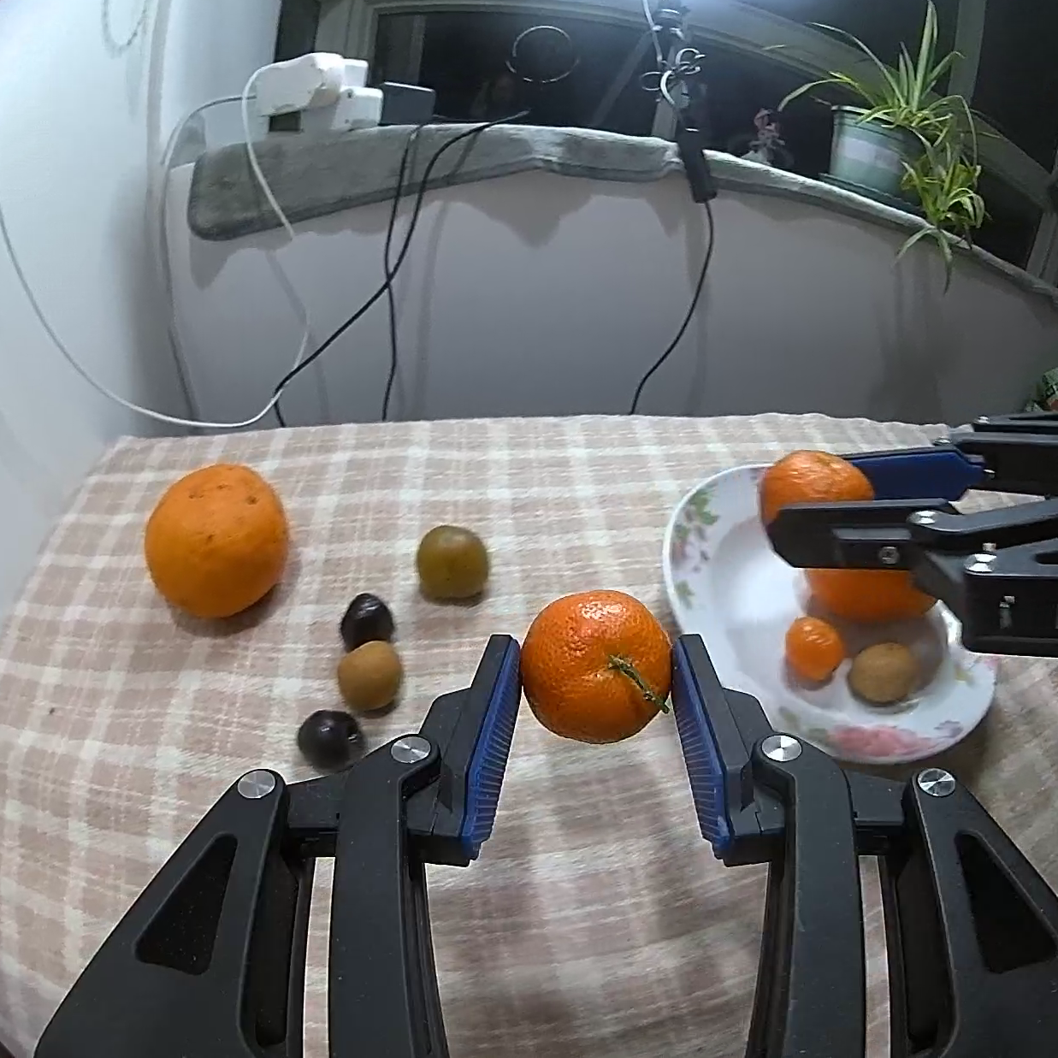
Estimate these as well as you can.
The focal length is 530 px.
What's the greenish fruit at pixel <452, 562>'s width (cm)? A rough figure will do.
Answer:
3 centimetres.
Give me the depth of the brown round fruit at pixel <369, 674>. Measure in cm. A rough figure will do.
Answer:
17 centimetres.
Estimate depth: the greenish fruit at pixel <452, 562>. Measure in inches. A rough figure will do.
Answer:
8 inches.
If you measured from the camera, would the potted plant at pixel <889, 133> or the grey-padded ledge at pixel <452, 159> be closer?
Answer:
The grey-padded ledge.
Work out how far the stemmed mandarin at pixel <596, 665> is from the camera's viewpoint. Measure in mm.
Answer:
109 millimetres.
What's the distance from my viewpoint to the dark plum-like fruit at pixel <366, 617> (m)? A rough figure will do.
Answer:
0.19 metres.
